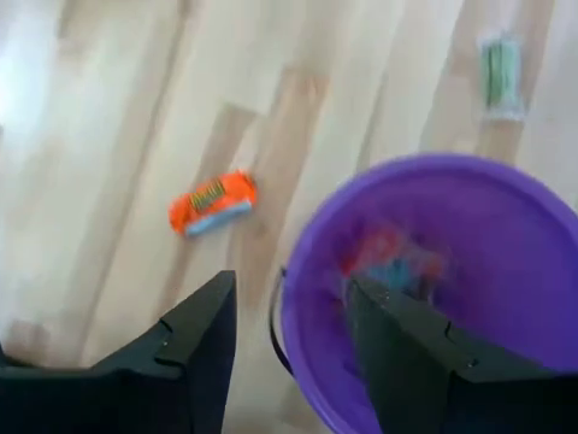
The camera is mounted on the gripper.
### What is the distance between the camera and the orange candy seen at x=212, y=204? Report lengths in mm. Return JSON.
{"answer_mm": 329}

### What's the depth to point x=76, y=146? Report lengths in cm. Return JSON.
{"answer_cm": 34.8}

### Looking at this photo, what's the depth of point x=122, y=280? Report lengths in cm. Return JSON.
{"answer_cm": 34.2}

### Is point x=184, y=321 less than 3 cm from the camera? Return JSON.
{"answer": false}

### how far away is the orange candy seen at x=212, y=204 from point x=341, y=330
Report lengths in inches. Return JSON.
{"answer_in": 5.8}

